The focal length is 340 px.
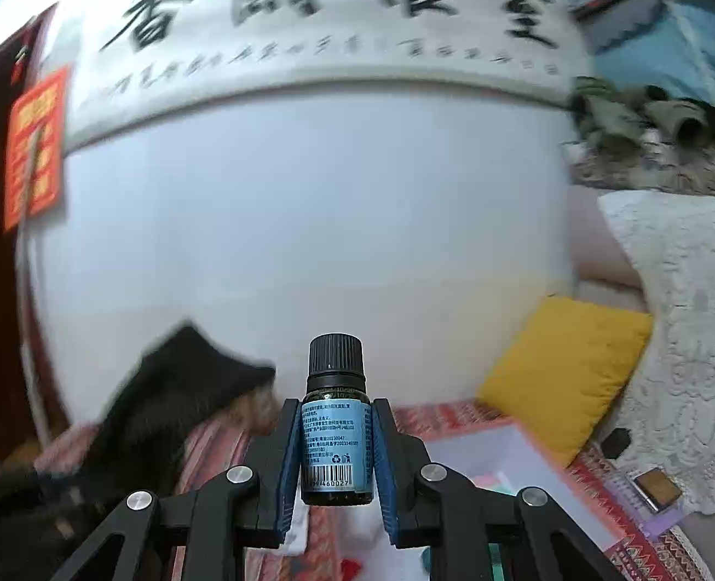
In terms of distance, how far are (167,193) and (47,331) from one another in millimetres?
649

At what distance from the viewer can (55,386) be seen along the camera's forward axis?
2.534 ft

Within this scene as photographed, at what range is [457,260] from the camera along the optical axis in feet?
2.730

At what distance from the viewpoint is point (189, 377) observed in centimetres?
20.9

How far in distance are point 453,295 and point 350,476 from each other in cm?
79.2

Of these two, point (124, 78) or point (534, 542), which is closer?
point (534, 542)

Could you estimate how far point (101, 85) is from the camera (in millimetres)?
677

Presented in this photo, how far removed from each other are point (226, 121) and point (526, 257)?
0.868 meters

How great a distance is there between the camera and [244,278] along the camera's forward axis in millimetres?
799

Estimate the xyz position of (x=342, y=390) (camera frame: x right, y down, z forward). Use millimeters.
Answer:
(-5, 33, 108)

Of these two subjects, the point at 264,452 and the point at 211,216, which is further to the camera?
the point at 211,216

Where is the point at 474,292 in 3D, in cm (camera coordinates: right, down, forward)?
(30.5, 0.0, 84.5)

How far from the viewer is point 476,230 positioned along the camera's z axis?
0.827m

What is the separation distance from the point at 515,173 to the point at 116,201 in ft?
3.604

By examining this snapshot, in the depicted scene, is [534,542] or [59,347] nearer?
[534,542]

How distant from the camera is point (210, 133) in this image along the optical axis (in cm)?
74.6

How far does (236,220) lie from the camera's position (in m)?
0.780
